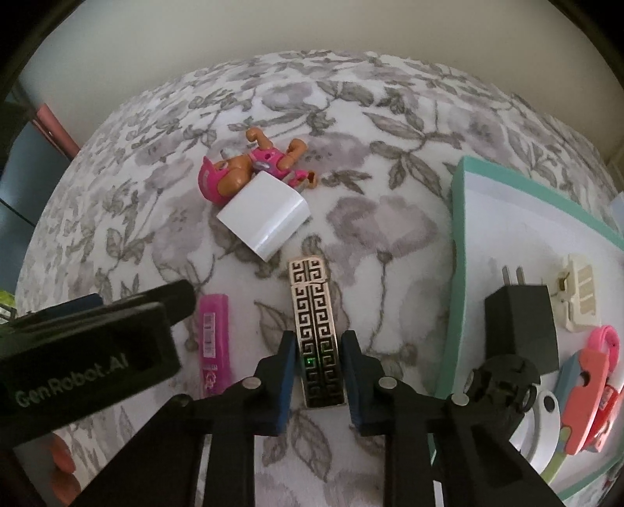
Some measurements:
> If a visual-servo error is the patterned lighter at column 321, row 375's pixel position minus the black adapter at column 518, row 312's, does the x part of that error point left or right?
left
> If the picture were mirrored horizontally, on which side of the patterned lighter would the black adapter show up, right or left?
left
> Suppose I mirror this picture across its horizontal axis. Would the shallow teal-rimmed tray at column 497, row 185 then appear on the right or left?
right
